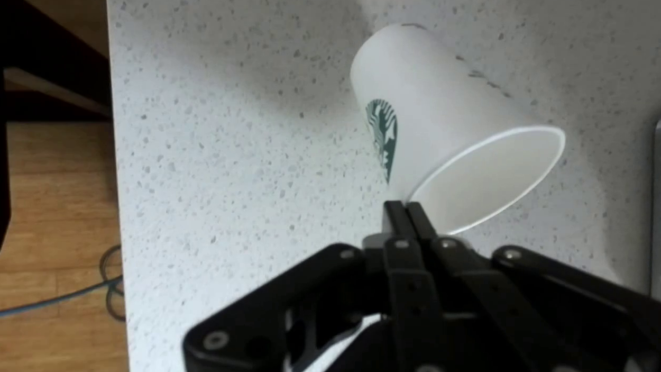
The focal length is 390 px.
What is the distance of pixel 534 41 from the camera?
27.4cm

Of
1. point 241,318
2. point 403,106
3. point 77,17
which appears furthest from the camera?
point 77,17

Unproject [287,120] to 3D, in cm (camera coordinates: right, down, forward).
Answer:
(-2.8, -4.3, 25.5)

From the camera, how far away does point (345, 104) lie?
0.26 m

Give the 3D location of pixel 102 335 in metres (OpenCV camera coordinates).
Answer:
(-0.665, 0.436, 1.132)

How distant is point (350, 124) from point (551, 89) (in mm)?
147

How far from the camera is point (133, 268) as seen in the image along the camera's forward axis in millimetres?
245

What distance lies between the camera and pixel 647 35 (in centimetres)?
28.5

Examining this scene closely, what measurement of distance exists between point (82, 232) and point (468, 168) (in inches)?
47.75

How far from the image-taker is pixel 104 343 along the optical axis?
113.4 cm

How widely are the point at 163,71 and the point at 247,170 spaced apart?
8.1cm

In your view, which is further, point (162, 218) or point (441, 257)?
point (162, 218)

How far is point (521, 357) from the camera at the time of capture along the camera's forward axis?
0.07 meters

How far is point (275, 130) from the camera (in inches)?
9.99

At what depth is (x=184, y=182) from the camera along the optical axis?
24.8 cm

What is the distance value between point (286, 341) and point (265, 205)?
166 millimetres

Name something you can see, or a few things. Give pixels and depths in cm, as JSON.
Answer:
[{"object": "cup", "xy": [439, 112], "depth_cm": 15.8}]

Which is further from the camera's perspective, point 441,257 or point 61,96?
point 61,96
